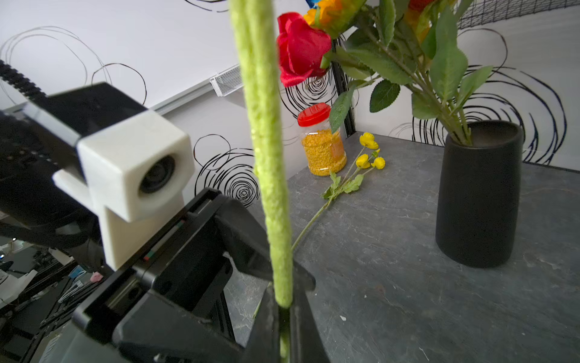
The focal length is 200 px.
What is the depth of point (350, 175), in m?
0.649
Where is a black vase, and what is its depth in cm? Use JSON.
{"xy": [482, 168], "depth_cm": 25.4}
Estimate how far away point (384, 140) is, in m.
0.731
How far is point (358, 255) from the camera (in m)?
0.433
